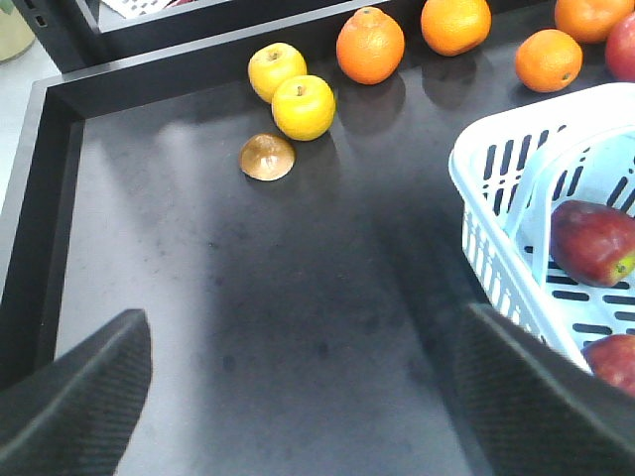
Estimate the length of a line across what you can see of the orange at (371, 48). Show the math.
True size: about 8.9 cm
Endpoints: (342, 28), (397, 66)
Apparent size = sqrt((397 - 342)^2 + (66 - 28)^2) = 67 px
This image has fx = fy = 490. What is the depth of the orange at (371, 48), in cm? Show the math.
Depth = focal length * true size / apparent size = 490 * 8.9 / 67 = 65.1 cm
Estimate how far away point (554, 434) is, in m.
0.082
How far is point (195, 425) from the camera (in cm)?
45.1
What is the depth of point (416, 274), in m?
0.511
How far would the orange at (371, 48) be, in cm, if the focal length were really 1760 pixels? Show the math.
Depth = focal length * true size / apparent size = 1760 * 8.9 / 67 = 233.8 cm
